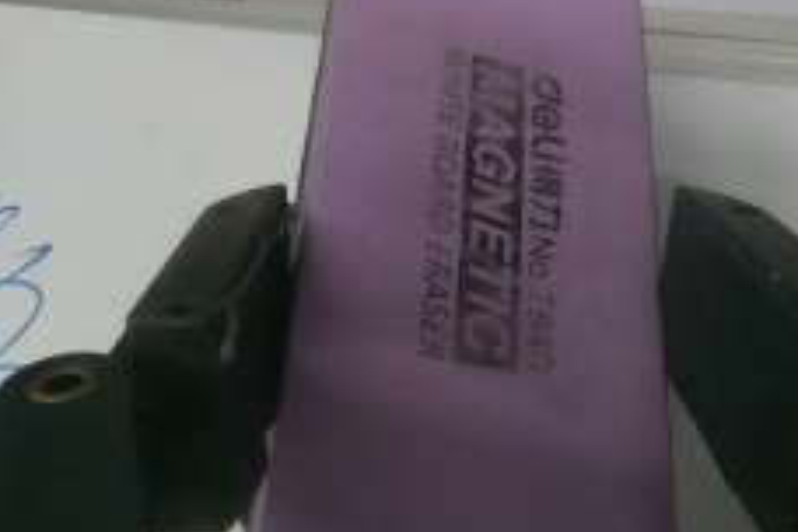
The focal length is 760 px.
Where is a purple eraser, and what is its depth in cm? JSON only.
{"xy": [467, 495], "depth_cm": 8.0}
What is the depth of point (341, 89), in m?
0.097
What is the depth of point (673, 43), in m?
0.175
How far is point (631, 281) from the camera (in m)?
0.093
